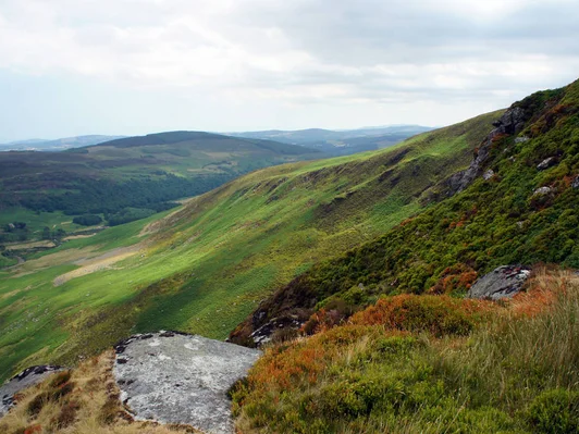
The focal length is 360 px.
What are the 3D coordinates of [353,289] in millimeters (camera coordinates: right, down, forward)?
(5507, 6323, 31339)

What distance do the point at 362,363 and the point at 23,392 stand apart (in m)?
11.8

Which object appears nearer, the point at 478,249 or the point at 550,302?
the point at 550,302

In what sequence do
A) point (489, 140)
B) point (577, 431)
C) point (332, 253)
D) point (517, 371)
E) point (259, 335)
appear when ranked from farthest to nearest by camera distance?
point (332, 253) → point (489, 140) → point (259, 335) → point (517, 371) → point (577, 431)

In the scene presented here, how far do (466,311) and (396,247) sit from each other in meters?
25.3

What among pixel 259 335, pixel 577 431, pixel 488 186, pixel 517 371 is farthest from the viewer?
pixel 488 186

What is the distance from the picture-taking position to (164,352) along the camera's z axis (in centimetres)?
1249

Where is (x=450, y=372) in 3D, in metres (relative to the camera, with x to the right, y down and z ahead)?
(3.53, 3.42, 7.95)

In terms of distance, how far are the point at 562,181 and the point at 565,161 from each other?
3.12 meters

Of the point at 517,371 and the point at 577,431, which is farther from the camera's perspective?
the point at 517,371

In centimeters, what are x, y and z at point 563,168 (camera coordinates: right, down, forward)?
(2030, -362, 2679)

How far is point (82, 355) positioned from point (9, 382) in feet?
150

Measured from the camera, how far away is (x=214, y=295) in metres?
60.5

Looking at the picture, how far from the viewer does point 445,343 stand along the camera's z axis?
30.5 feet

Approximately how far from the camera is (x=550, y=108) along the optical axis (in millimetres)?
39304

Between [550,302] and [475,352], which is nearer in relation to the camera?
[475,352]

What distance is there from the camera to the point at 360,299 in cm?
2896

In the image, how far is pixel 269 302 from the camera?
38.2 metres

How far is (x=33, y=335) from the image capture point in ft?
241

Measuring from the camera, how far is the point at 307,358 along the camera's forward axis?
9.53m

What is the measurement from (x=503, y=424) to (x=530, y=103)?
157 feet

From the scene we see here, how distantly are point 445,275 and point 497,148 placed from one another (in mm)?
23072

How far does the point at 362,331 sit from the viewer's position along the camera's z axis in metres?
10.8
